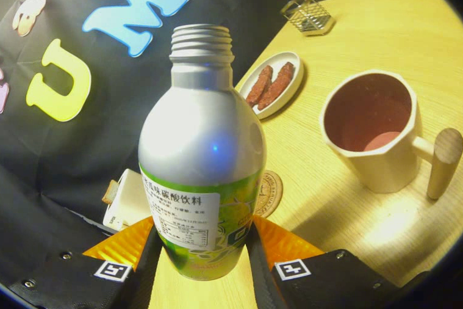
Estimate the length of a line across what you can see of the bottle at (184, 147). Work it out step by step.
True span ~ 5.7 cm
Edges: (140, 137), (263, 166)
Span in pixels = sqrt((263 - 140)**2 + (166 - 137)**2) = 126 px
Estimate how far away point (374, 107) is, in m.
0.142
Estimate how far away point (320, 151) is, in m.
0.253
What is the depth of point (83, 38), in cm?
51.5
